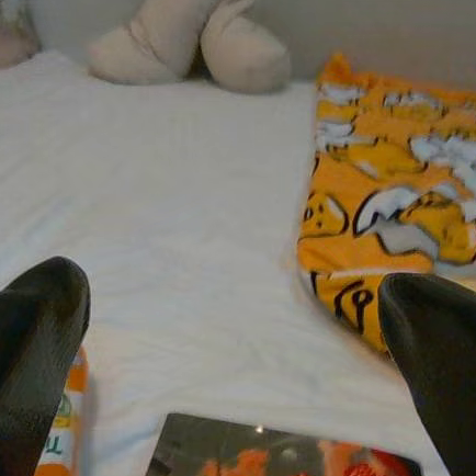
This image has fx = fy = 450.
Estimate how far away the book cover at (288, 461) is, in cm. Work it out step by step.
Physical size ≈ 14.1 cm
Endpoints: (150, 461), (415, 461)
Size in the image = 415 - 150 = 265 px
Distance = focal length × physical size / size in the image = 450 × 14.1 / 265 = 23.9 cm
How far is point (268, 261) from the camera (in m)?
0.432
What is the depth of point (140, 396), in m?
0.289
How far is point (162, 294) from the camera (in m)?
0.380
